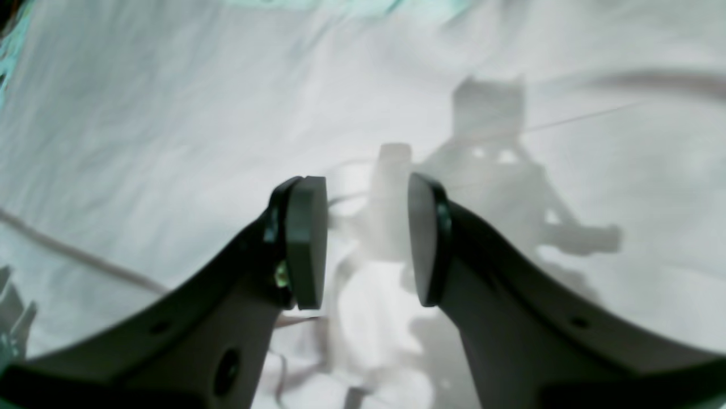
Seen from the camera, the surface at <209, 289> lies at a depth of 6.6 cm.
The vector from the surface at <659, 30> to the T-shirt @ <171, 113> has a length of 34.8 cm.
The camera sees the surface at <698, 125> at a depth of 16.6 cm.
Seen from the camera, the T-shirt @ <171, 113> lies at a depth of 26.8 cm.
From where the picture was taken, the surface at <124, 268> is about 26.4 cm away.
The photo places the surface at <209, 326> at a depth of 6.0 cm.
